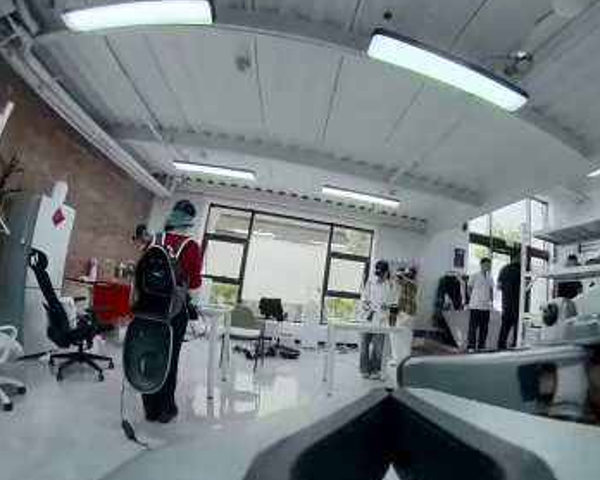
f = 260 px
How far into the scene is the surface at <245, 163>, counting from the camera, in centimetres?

About 434.7 cm from the camera.

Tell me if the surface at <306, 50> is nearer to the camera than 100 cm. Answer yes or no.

No.

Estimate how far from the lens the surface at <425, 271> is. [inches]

Depth: 197.0 in.

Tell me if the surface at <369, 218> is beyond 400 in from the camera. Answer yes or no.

No.

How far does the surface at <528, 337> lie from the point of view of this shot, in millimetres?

I'd say 1772 mm.

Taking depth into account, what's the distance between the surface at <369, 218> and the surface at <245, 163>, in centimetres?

Approximately 265.5 cm.

